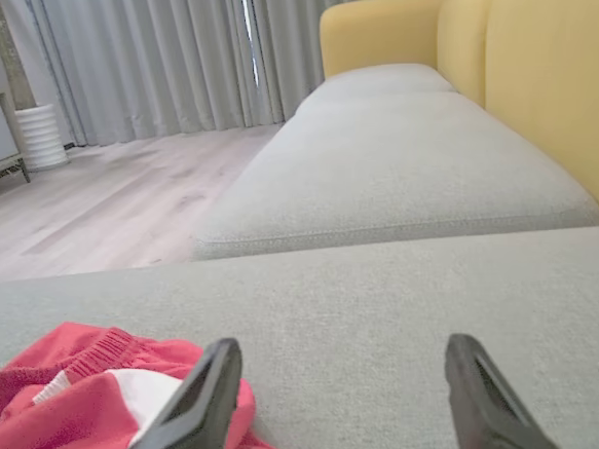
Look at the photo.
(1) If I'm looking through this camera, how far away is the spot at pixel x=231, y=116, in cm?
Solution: Roughly 389.4 centimeters from the viewpoint.
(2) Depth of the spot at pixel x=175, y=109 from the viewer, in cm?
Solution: 393.6 centimeters.
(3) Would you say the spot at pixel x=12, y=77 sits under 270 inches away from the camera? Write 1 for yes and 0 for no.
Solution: 1
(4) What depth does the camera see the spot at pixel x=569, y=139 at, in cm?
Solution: It's 80.8 centimeters away.
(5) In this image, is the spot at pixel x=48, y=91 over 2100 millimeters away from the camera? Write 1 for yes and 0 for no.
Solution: 1
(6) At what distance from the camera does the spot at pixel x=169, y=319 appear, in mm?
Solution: It's 368 millimeters away.
